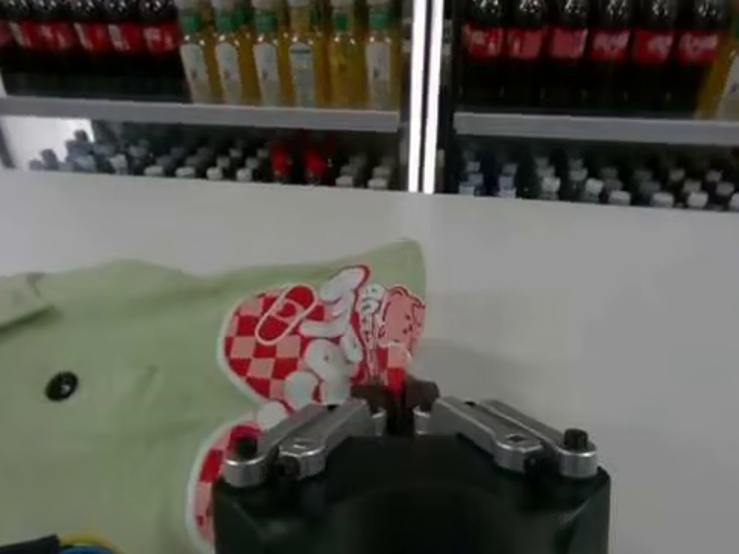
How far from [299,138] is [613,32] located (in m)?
0.68

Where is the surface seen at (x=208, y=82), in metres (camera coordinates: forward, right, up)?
(0.993, -0.320, 0.386)

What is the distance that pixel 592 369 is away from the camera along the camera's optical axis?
0.27 m

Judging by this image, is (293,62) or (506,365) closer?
(506,365)

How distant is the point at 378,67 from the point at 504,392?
2.628ft

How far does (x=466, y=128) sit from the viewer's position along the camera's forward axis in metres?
0.92

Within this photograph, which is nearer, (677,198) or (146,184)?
(146,184)

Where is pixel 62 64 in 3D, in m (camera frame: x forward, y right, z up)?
(1.031, -0.631, 0.437)

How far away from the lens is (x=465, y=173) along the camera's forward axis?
1094 mm

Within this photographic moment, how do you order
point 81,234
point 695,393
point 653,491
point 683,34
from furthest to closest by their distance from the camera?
point 683,34 > point 81,234 > point 695,393 > point 653,491

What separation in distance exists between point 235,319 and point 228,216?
0.653 ft

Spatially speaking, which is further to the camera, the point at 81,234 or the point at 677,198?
the point at 677,198

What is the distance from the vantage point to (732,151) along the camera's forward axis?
1.06m

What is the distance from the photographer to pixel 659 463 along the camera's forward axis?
8.67 inches

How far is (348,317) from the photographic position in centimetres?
24.6

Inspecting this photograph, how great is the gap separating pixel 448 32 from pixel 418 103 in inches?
6.16

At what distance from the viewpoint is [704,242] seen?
0.39 m

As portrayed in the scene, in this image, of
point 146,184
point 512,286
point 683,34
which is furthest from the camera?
point 683,34

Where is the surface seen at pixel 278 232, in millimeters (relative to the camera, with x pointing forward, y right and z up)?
(400, -73, 35)

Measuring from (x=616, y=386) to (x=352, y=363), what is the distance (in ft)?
0.46

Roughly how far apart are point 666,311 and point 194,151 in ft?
3.85

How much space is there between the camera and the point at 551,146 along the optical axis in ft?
3.71

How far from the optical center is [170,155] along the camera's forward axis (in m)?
1.21
